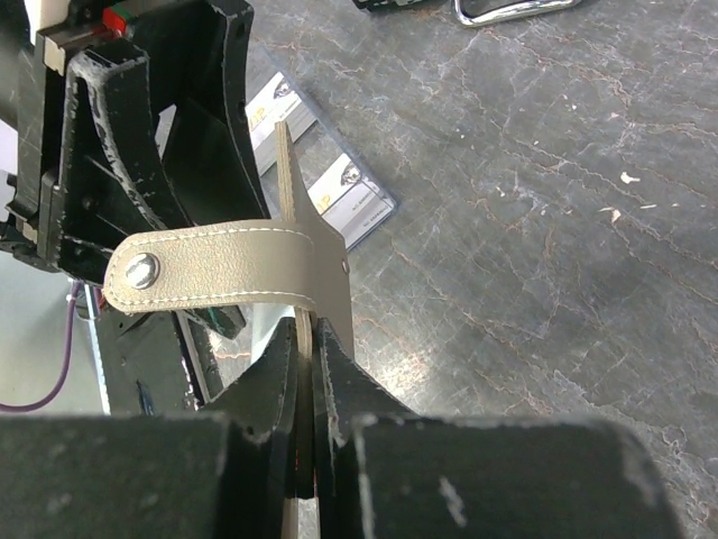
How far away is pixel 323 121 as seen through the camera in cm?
45.8

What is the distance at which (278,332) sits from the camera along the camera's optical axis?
0.12 meters

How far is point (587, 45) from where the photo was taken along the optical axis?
0.36 m

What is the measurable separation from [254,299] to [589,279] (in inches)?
10.35

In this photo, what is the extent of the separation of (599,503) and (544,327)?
1.007 ft

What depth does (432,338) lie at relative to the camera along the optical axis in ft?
1.16

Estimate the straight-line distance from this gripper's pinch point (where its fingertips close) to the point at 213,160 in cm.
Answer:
9.8

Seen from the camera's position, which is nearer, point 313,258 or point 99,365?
point 313,258

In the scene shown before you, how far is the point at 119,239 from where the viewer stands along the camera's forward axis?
186mm

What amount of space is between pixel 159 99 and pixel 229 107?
0.03 metres

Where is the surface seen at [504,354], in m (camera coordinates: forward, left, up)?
(0.327, -0.094, -0.055)

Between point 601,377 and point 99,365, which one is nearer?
point 601,377

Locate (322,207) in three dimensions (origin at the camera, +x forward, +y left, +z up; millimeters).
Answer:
(413, 32, 53)

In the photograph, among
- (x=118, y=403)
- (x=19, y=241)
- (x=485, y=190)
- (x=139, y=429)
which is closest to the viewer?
(x=139, y=429)

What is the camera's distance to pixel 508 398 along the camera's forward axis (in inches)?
12.55

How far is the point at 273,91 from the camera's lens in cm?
46.0

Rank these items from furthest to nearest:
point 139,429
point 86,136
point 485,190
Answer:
1. point 485,190
2. point 86,136
3. point 139,429

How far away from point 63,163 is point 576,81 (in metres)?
0.34

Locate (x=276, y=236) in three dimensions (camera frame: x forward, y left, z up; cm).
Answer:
(11.7, 2.0, 0.8)

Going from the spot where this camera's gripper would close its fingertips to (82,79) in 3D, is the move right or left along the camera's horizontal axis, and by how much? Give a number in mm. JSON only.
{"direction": "left", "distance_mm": 62}

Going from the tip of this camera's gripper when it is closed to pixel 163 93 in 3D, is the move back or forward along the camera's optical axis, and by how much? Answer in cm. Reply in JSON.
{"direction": "forward", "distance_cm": 3.3}

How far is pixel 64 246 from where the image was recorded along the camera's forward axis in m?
0.18

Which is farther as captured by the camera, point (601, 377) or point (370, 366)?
point (370, 366)

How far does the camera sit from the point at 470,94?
1.284 ft

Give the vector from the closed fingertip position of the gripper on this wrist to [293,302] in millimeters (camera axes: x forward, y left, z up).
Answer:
(-34, 0, 10)

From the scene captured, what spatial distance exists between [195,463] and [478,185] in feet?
1.17

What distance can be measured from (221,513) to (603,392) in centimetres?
30.9
